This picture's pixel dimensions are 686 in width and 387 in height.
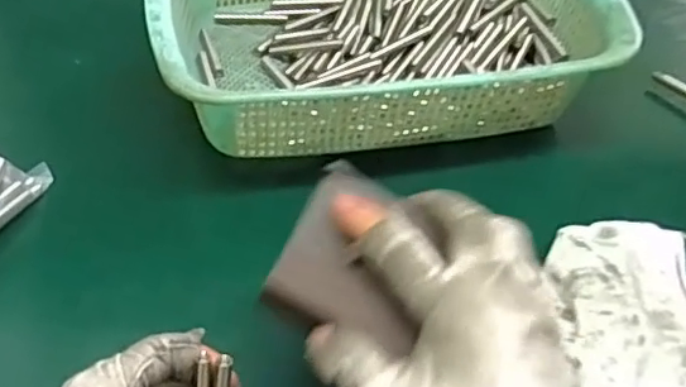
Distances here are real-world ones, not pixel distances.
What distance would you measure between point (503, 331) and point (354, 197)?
0.08m

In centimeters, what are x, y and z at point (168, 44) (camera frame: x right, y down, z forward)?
(-10.9, -9.1, 43.2)

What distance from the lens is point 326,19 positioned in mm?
565

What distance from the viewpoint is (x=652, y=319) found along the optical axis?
15.18 inches

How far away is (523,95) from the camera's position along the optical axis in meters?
0.46

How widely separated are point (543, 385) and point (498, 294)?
0.123ft

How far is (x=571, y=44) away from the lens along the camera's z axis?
0.51 meters

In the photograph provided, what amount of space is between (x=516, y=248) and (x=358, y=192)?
0.230 ft

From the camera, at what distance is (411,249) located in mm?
292

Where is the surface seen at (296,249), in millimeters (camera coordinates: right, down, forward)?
(-21, 24, 306)

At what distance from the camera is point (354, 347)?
289 mm

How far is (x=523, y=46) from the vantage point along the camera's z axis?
0.53 metres

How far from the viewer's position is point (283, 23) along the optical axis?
1.866ft

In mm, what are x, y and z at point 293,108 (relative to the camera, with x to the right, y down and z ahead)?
(-32, -51, 431)

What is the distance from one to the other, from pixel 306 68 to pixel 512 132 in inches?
5.92

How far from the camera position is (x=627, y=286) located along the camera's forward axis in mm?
386
